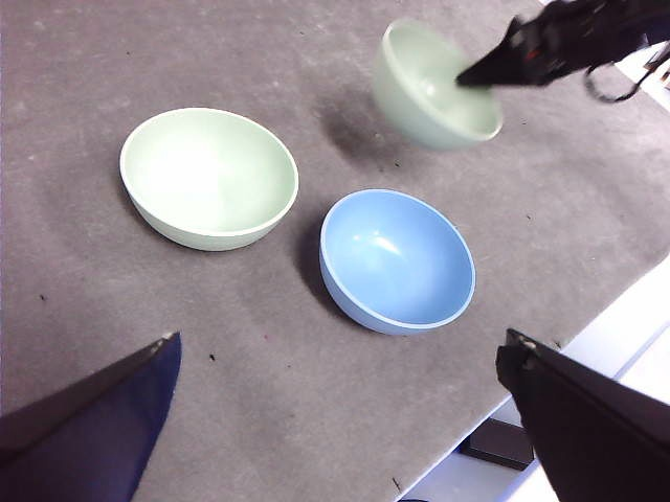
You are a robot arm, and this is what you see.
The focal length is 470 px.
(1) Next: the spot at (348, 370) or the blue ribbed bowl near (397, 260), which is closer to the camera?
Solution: spot at (348, 370)
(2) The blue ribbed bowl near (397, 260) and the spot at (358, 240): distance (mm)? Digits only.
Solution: 43
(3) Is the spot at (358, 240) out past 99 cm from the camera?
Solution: no
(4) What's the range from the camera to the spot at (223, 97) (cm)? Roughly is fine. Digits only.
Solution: 52
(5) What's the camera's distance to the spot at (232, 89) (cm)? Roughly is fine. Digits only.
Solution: 53
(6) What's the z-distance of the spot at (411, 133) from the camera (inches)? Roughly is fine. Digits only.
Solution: 17
